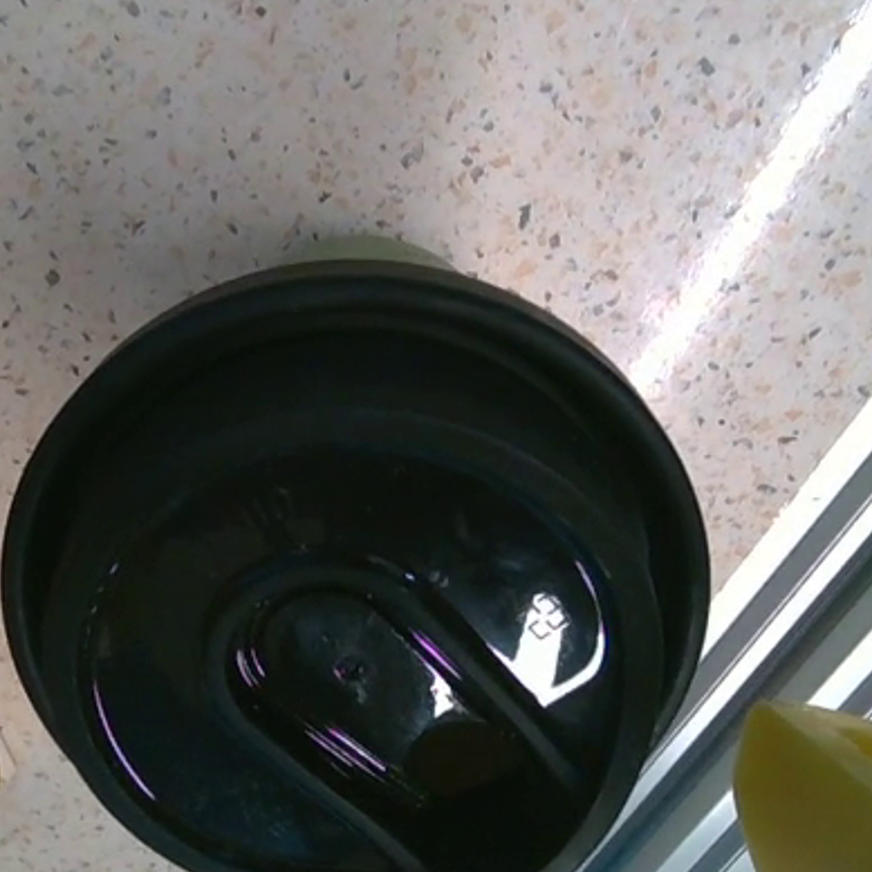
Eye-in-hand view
Q: the black lid at pixel (x=357, y=568) how wide
In centimeters, please.
A: 7.8 cm
